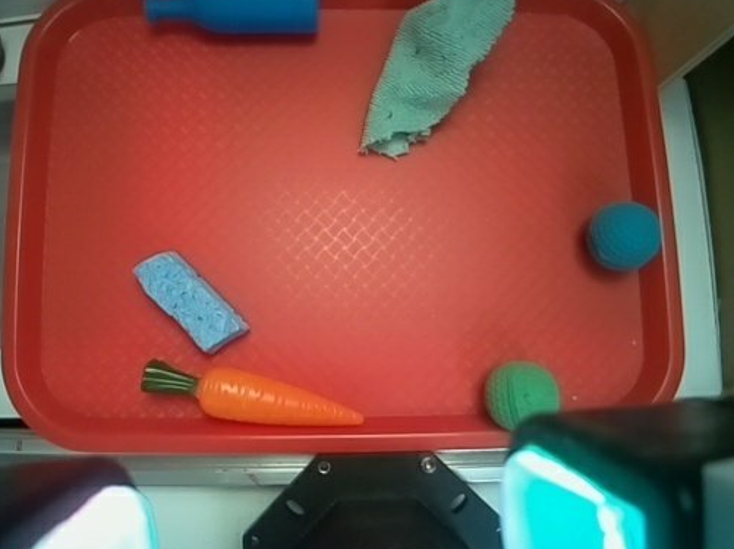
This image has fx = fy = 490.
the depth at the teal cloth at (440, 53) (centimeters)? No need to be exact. It's 29 cm away.
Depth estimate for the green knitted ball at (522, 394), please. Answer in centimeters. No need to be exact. That's 28 cm.
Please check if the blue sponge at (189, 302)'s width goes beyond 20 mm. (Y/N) Y
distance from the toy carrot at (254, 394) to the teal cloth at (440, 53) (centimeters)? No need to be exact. Estimated: 24 cm.
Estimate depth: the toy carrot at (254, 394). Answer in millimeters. Looks like 285 mm.
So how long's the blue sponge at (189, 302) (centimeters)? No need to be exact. That's around 7 cm.
